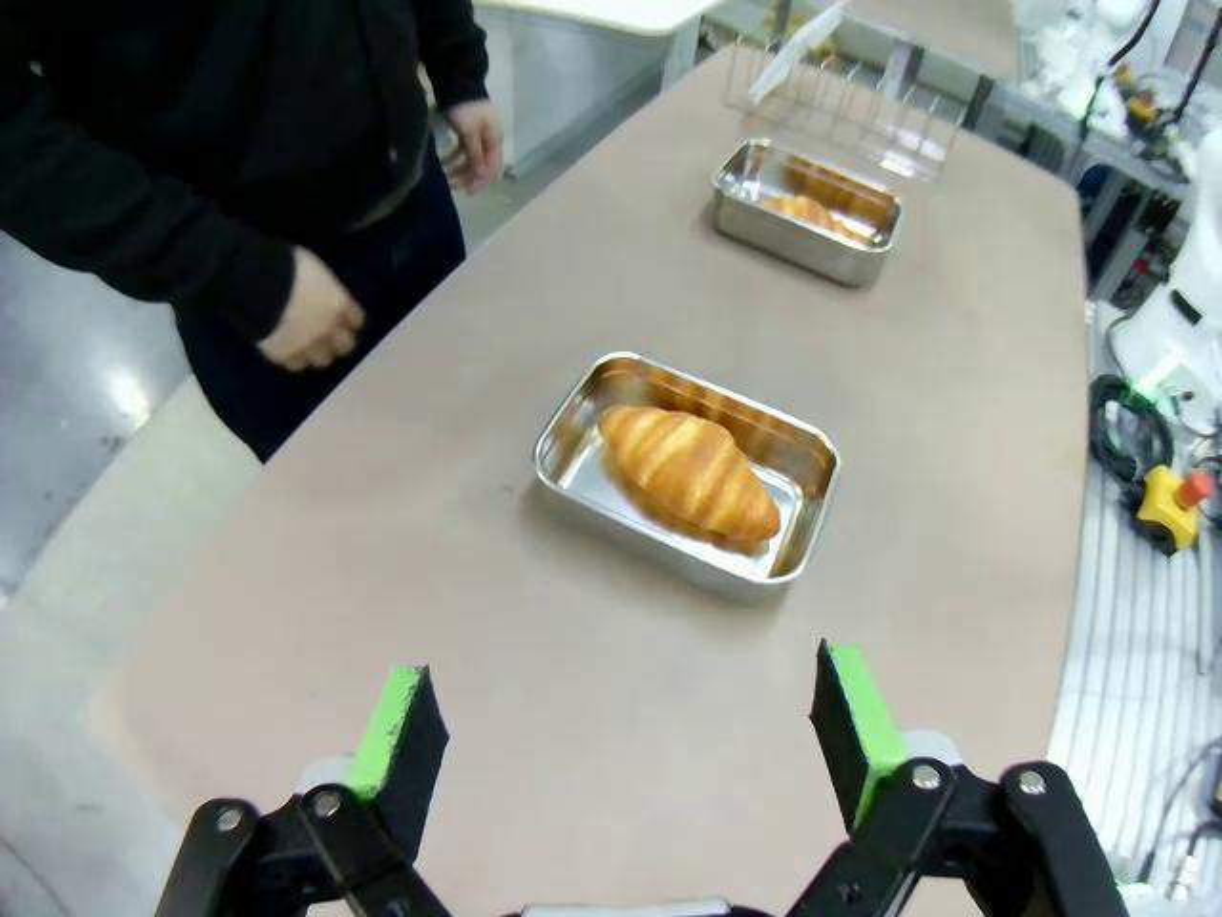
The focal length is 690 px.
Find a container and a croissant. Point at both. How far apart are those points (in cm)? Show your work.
Container: pixel (795, 459), depth ≈ 47.8 cm
Croissant: pixel (680, 457), depth ≈ 45.7 cm
Offset in the image plane ≈ 8.4 cm
Depth offset = 47.8 - 45.7 = 2.1 cm
Total distance = sqrt(offset in the image plane^2 + depth offset^2) = sqrt(8.4^2 + 2.1^2) = 8.7 cm
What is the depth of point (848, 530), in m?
0.482
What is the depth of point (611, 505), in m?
0.476
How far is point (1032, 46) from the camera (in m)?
1.637
